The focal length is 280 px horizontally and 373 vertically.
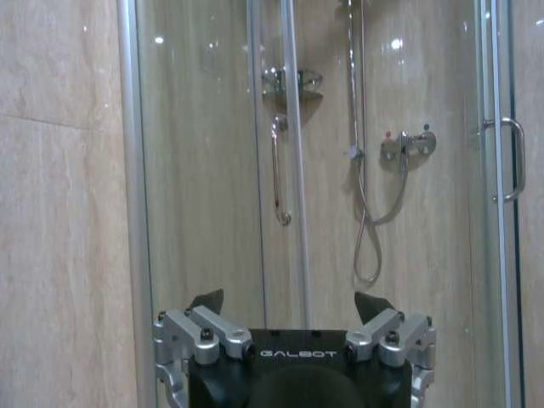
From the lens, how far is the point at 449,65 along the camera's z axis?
1.097 metres

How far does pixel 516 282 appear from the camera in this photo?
0.696 meters

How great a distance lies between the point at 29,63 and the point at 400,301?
1.303m

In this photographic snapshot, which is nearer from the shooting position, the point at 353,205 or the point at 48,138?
the point at 48,138

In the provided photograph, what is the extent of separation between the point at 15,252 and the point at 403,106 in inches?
50.37

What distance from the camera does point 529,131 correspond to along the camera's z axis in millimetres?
955

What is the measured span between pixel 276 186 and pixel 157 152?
1.319 ft

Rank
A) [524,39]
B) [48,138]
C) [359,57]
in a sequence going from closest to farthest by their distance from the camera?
[48,138]
[524,39]
[359,57]

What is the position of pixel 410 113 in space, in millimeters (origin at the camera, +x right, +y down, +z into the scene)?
(558, -294, 1158)

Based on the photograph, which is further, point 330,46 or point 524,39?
point 330,46

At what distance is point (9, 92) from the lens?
536 mm

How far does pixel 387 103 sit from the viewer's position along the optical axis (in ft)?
3.934

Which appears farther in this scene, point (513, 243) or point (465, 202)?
point (465, 202)

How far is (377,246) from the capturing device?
1213mm

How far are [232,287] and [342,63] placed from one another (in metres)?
1.018

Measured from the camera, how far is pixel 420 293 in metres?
1.135

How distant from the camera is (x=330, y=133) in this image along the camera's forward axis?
1314 millimetres

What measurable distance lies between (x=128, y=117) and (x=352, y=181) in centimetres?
91.4

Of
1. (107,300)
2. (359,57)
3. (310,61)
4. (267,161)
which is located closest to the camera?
(267,161)

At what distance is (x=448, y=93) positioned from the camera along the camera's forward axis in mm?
1096

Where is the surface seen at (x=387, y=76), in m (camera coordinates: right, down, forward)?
(0.479, -0.424, 1.200)

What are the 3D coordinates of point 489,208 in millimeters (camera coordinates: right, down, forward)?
(566, 3, 737)

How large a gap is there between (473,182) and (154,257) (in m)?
1.096
